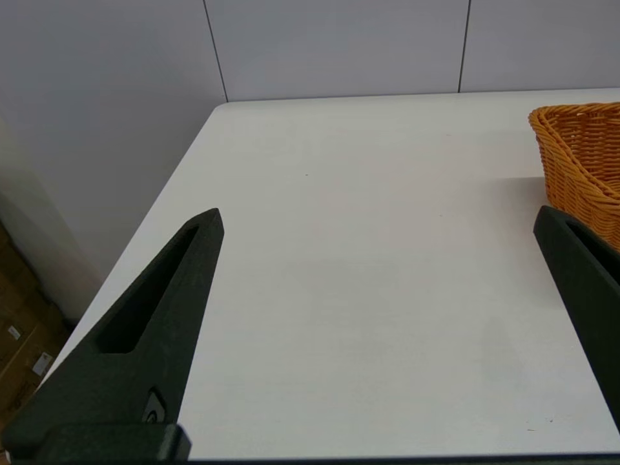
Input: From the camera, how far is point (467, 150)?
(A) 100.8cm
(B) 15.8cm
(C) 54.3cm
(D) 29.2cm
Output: C
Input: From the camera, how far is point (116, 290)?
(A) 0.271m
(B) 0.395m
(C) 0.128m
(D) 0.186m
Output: B
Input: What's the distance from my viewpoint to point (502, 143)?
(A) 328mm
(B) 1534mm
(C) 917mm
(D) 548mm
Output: D
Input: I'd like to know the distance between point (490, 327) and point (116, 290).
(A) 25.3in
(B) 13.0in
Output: B
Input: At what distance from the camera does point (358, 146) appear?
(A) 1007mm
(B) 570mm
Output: B
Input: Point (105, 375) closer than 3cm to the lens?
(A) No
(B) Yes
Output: A
